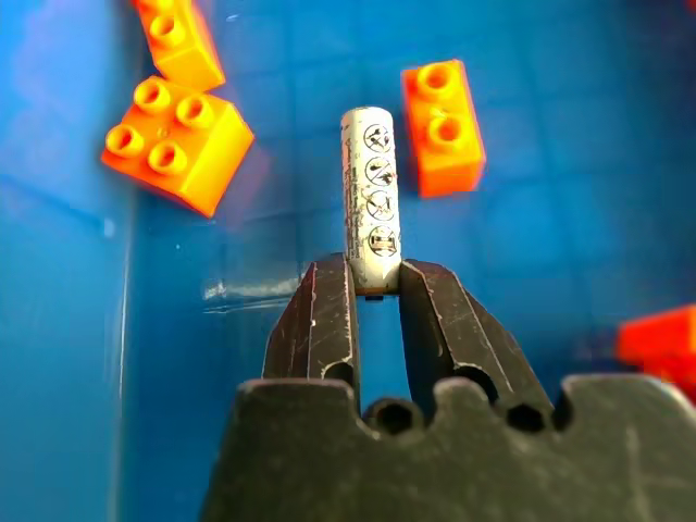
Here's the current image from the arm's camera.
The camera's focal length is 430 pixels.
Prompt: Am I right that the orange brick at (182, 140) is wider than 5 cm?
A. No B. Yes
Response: A. No

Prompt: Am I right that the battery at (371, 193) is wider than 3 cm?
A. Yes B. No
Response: B. No

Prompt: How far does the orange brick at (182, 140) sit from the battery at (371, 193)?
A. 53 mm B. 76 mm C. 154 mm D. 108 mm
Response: A. 53 mm

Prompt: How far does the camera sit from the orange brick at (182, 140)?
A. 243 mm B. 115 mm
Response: B. 115 mm

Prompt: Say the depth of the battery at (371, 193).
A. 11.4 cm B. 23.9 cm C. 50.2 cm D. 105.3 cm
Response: A. 11.4 cm

